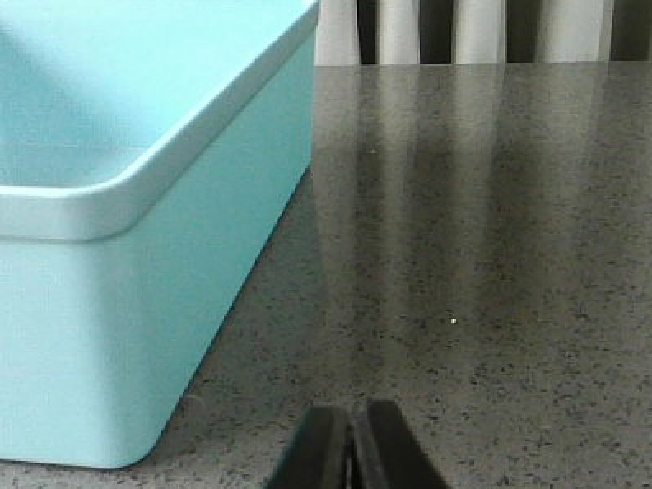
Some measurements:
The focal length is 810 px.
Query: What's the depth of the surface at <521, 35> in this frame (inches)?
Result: 29.7 in from the camera.
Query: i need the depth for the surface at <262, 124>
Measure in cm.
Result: 38.0 cm, roughly.
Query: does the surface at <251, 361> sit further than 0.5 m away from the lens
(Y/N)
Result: N
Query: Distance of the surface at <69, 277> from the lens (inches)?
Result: 9.1 in, roughly.
